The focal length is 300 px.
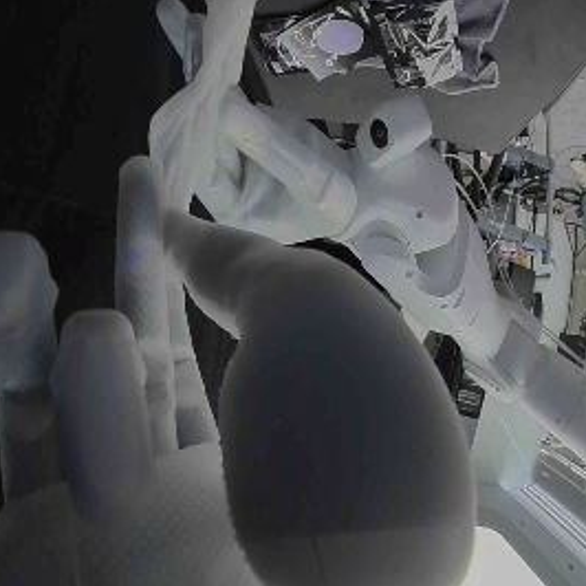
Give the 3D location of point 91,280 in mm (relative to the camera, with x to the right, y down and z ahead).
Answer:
(-449, -26, 560)

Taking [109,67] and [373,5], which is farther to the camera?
[109,67]

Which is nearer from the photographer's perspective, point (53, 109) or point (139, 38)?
point (53, 109)

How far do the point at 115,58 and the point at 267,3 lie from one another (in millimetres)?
364

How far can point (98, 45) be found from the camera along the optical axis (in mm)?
445

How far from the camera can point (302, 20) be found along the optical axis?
16.88 inches

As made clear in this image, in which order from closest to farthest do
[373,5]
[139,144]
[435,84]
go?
[373,5] → [435,84] → [139,144]

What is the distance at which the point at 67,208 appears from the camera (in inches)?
18.20

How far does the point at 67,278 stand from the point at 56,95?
0.985 feet

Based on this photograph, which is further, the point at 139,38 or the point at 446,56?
the point at 139,38

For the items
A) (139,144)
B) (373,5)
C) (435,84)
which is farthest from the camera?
(139,144)

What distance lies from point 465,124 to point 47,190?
0.892 meters

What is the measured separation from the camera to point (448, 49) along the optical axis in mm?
402

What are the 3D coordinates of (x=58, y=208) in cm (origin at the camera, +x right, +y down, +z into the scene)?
(-44.5, -14.0, 44.1)

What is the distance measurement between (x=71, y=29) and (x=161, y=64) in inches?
12.15

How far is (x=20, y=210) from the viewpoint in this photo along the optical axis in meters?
0.358

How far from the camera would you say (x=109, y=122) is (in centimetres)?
53.2

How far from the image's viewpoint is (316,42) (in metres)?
0.475

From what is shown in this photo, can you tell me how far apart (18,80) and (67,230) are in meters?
0.258

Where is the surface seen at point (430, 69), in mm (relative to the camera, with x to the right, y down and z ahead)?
(252, -305, 445)

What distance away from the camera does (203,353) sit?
1.255 m

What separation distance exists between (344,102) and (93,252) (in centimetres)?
65.3

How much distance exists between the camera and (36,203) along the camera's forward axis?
389mm
